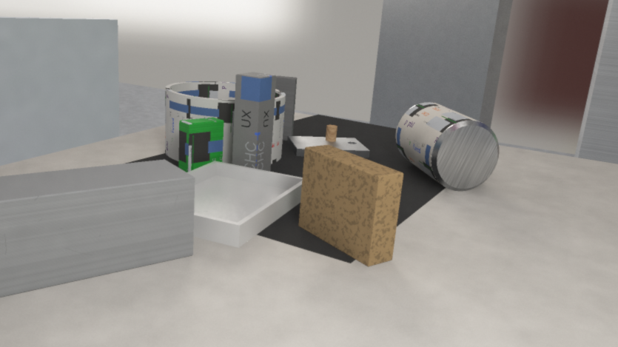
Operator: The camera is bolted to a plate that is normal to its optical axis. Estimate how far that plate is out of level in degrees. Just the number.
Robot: 74
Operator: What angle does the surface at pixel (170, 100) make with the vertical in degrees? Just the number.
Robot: 0
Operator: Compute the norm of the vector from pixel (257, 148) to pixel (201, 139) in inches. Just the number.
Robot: 2
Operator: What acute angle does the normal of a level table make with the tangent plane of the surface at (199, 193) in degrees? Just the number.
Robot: 90
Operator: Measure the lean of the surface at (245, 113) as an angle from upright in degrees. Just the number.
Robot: 0
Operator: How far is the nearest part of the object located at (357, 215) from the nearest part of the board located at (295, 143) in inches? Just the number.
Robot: 8
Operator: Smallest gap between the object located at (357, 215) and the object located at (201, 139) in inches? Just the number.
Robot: 6
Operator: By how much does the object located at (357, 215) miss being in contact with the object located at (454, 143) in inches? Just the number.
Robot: 6
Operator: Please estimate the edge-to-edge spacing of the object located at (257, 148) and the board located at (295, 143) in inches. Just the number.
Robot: 3
